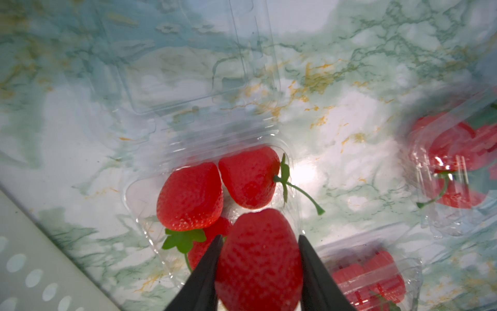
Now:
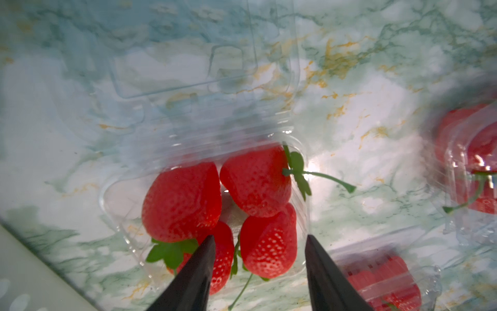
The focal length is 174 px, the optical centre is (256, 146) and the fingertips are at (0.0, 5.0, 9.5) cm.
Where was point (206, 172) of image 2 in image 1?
[208, 171]
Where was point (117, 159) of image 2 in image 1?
[131, 165]
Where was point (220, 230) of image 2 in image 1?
[219, 224]
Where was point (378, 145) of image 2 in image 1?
[357, 149]
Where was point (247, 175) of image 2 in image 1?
[242, 172]
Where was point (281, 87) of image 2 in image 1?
[269, 103]
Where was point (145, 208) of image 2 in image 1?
[160, 203]
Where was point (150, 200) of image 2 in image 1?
[164, 197]
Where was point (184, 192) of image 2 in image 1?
[191, 188]
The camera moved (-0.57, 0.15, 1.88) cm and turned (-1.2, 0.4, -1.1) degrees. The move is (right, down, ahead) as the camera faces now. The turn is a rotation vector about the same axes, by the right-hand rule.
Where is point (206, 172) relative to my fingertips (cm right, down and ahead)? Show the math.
In image 1: (208, 171)
Lens distortion: small
With the camera's turn undone = (208, 171) rotated by (1.2, -0.4, 1.1) degrees = (206, 166)
Parallax in y = 166 - 172 = -6 px, too small to triangulate
Depth ≈ 9.6 cm
Right of the camera ≈ -2.7 cm
Down from the camera ≈ 1.3 cm
Offset = (right, down, depth) - fingertips = (-2.7, 1.3, 9.6) - (0.0, 5.0, 9.5) = (-2.7, -3.7, 0.1) cm
Would the fingertips close on that exact spot? no
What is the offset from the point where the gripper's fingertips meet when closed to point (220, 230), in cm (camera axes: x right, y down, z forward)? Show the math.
In image 1: (219, 224)
Lens distortion: small
With the camera's turn undone = (219, 224) rotated by (1.2, -0.4, 1.1) degrees = (217, 219)
Parallax in y = 219 - 230 = -11 px
Pixels from centre = 219 - 146 = 73 px
Depth = (focal length × move down - pixels from centre × move ahead) / parallax = (174 × 0.15 - 73 × 1.88) / (-11) = (26.1 - 137.24) / (-11) = -111.14 / (-11) = 10.1 cm
Right of the camera ≈ -2.1 cm
Down from the camera ≈ 4.6 cm
Offset = (right, down, depth) - fingertips = (-2.1, 4.6, 10.1) - (0.0, 5.0, 9.5) = (-2.1, -0.4, 0.6) cm
Would the fingertips close on that exact spot? maybe
